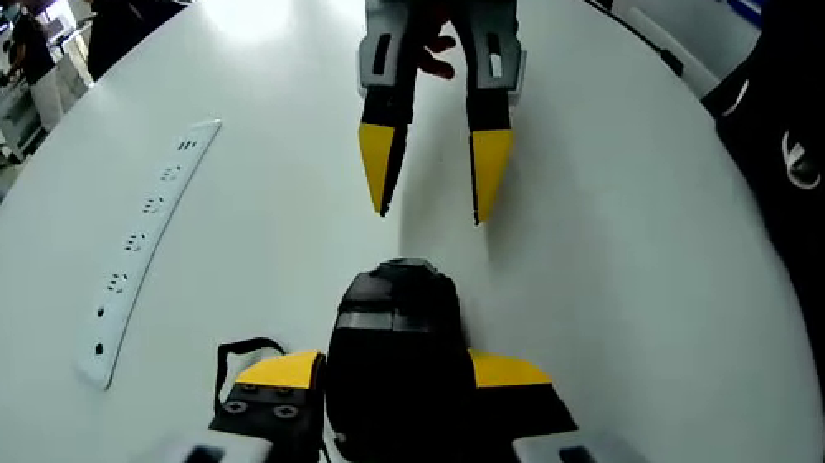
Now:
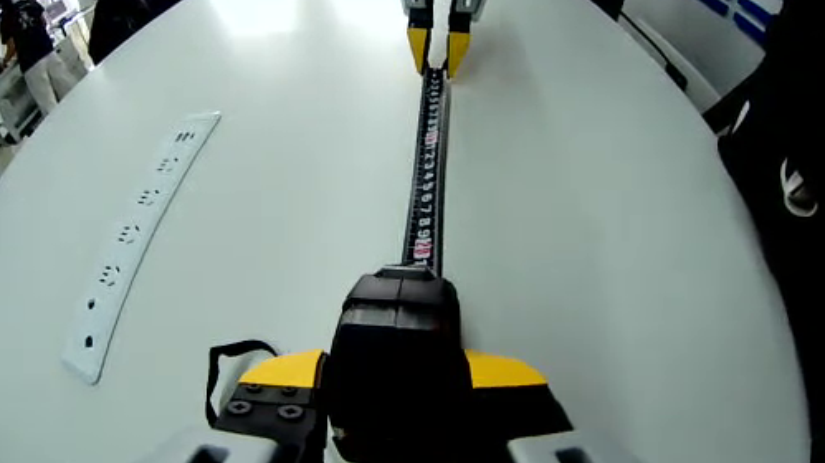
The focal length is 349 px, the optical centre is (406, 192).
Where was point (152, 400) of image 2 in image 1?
[162, 402]
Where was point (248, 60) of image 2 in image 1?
[246, 68]
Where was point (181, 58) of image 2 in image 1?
[179, 69]
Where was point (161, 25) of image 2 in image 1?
[157, 39]
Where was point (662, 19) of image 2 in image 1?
[656, 6]
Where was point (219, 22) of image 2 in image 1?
[215, 32]
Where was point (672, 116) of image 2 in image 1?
[672, 106]
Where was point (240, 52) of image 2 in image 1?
[237, 60]
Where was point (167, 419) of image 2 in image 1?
[177, 419]
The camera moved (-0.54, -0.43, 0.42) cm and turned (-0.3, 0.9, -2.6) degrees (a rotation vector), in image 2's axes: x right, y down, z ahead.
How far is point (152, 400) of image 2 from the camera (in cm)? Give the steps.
Match in image 1: (162, 402)
Lens distortion: too large to triangulate
Depth: about 14.6 cm
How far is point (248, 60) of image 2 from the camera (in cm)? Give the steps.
Match in image 1: (246, 68)
Lens distortion: too large to triangulate
Depth: about 42.7 cm
